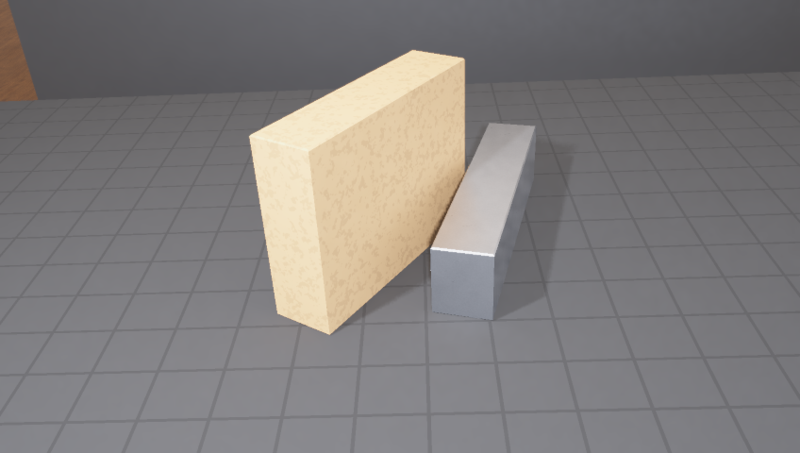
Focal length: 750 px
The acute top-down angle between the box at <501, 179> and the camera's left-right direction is 74°.
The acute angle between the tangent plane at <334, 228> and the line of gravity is 0°.
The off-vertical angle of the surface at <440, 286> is 0°.
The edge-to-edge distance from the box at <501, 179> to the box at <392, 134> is 0.4 centimetres.
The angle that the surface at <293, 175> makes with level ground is 90°.
